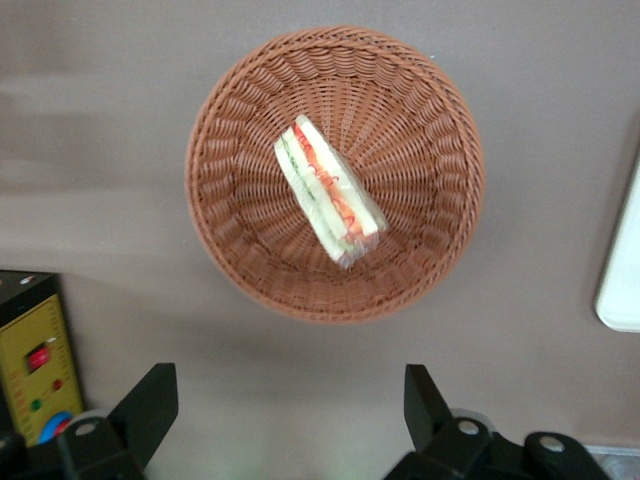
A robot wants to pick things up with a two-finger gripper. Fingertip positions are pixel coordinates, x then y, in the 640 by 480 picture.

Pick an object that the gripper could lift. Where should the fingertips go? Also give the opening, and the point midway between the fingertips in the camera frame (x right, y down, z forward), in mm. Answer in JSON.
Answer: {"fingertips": [[292, 224], [376, 180]], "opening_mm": 83, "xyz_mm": [9, -37, 341]}

